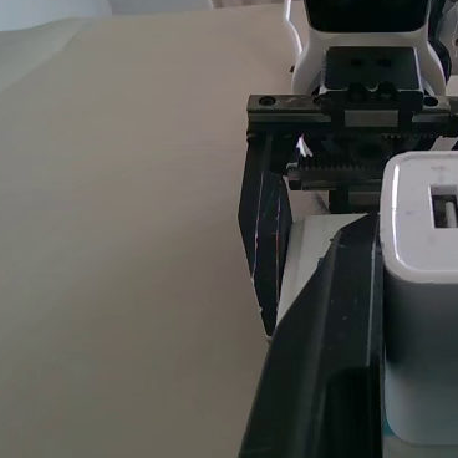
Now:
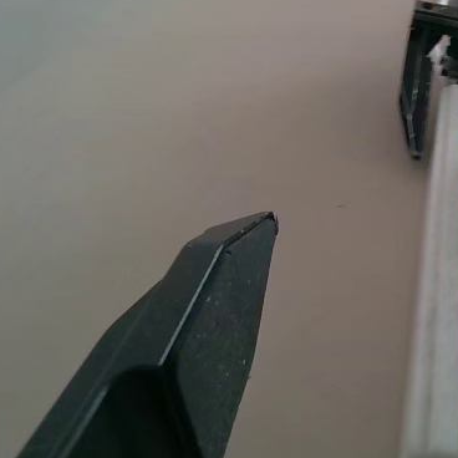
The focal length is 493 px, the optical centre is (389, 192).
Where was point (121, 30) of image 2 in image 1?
out of view
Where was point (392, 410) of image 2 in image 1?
out of view
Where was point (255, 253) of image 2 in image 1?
on the gripper
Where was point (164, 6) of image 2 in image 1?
out of view
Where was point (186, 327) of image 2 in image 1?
on the gripper
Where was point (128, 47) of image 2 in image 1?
out of view
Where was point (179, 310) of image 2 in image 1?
on the gripper
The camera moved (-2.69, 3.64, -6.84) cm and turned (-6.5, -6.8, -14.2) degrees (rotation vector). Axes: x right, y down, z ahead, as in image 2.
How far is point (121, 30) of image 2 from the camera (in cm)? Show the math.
Same point in image 1: out of view, so can't triangulate
Estimated depth ≈ 32.9 cm
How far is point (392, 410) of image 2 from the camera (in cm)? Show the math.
Same point in image 1: out of view, so can't triangulate
Estimated depth ≈ 14.9 cm
